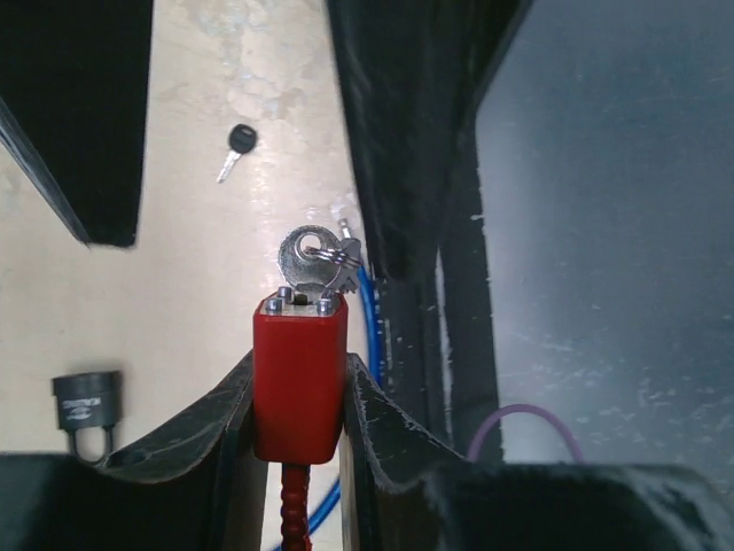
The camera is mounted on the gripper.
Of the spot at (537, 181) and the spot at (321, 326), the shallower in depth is the spot at (321, 326).
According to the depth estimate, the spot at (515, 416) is 46.6 centimetres from the camera.
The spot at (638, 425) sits 47.2 centimetres from the camera.
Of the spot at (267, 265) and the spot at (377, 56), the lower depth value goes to the spot at (377, 56).
